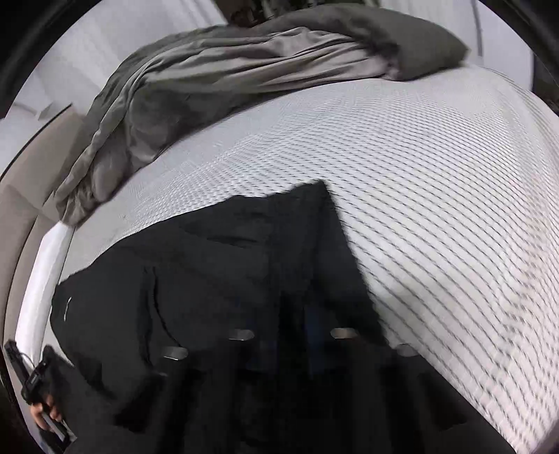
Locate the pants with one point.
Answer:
(227, 279)

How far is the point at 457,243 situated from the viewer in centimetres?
12.7

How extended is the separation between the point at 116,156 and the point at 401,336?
2.475ft

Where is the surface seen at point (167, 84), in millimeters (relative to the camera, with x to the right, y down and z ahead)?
(-267, -346, 340)

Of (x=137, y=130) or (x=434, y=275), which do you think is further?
(x=137, y=130)

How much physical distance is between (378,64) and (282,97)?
24.4 centimetres

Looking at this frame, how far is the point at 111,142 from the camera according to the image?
1.415 ft

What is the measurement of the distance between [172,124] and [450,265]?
67.3 cm

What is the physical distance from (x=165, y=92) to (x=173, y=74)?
0.100 metres

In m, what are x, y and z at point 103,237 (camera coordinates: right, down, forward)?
(-0.469, 0.000, 0.406)

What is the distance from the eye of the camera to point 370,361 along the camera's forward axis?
0.063 m

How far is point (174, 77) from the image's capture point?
31.7cm

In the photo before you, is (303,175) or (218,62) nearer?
(303,175)

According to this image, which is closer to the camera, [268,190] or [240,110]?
[268,190]

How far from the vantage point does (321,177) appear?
0.225 m

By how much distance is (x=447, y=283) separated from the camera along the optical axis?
11.7cm

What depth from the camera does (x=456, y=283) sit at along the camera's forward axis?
11.3 cm

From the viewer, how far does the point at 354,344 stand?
0.074 m

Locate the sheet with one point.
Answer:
(436, 209)
